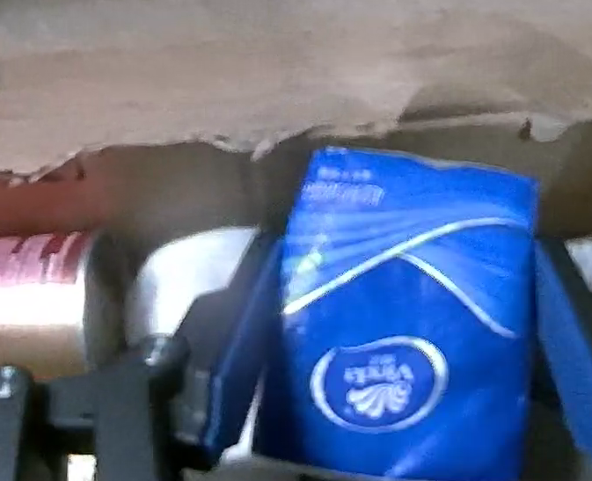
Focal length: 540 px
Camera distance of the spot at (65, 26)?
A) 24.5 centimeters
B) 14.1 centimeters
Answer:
A
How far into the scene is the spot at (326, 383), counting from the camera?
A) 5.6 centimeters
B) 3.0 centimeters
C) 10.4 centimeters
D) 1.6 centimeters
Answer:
C
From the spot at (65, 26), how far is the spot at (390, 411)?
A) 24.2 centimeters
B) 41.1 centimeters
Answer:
A
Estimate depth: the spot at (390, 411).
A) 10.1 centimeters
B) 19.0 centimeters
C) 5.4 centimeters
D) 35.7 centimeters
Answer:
A
